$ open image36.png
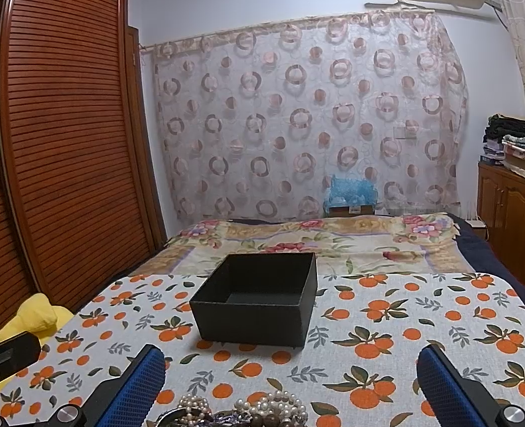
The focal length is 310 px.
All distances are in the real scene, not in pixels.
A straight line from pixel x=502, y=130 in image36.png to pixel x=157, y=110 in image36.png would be two hundred fifty-two centimetres long.
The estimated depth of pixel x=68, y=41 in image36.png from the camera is ninety-two centimetres.
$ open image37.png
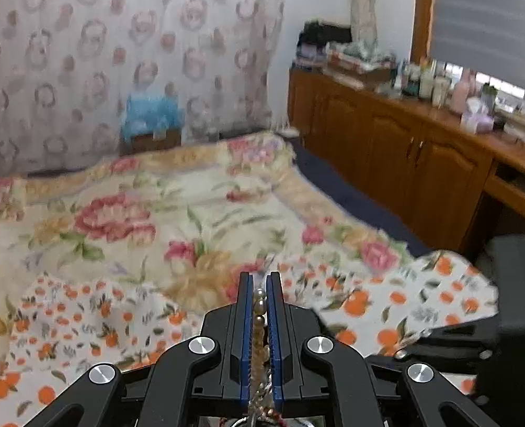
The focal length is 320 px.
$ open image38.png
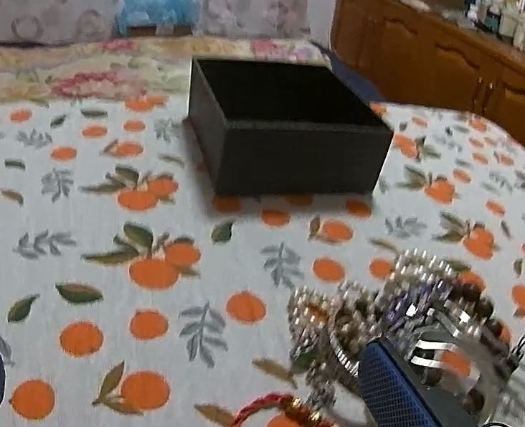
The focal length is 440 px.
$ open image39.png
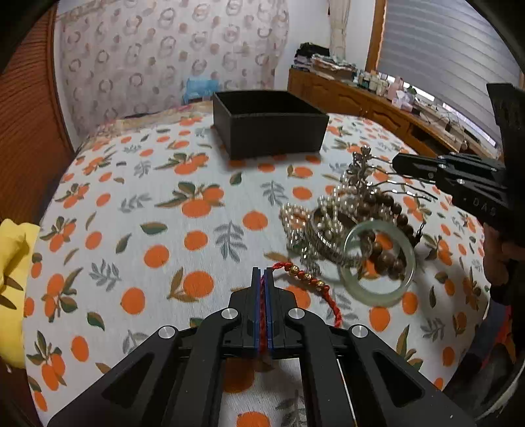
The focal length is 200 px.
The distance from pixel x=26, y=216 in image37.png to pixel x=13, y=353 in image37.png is sixty centimetres.
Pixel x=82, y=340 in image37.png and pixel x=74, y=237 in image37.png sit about forty-one centimetres from each other.
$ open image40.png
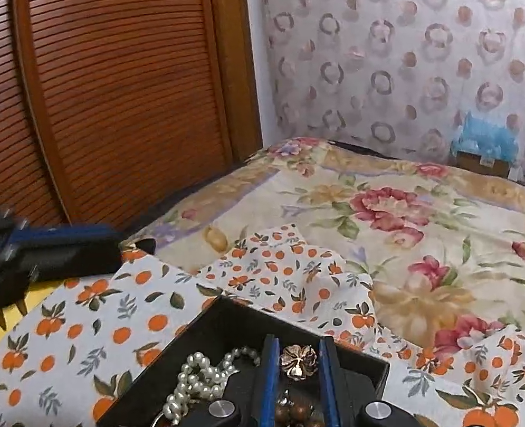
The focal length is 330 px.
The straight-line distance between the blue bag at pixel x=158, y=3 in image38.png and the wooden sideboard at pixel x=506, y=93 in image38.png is one hundred fifty-six centimetres.
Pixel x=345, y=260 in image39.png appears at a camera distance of thirteen centimetres.
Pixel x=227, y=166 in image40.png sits one hundred thirty-seven centimetres from the camera.
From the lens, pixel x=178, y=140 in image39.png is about twenty-six centimetres away.
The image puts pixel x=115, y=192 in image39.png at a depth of eighteen centimetres.
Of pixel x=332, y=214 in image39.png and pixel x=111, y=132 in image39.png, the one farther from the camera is pixel x=111, y=132 in image39.png.
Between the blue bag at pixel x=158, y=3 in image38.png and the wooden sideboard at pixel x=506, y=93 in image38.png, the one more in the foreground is the wooden sideboard.
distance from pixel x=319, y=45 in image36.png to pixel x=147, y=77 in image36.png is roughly one hundred thirty-five centimetres
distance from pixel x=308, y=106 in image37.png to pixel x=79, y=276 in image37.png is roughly one hundred seventy-nine centimetres
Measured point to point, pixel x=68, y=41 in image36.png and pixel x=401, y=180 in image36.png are two hundred thirteen centimetres apart.
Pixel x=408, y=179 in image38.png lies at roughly thirty-seven centimetres from the camera.
